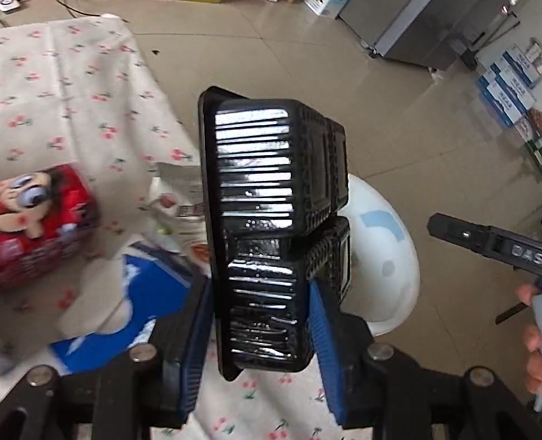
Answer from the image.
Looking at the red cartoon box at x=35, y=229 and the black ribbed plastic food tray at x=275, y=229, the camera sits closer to the black ribbed plastic food tray.
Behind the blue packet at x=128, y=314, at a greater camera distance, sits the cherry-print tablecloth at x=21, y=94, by four centimetres.
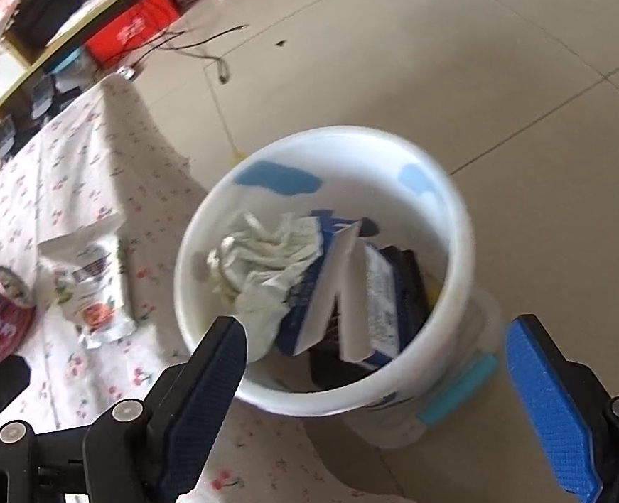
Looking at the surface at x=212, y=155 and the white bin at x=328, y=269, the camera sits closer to the white bin at x=328, y=269.
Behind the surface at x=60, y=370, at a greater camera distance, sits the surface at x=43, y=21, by sixty-seven centimetres.
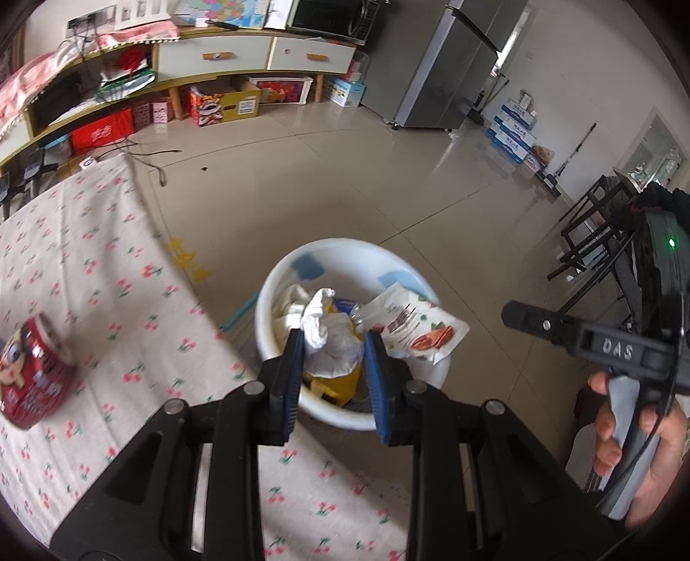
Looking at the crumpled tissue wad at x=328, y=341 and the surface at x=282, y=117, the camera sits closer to the crumpled tissue wad at x=328, y=341.
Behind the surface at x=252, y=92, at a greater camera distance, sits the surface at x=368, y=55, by twenty-five centimetres.
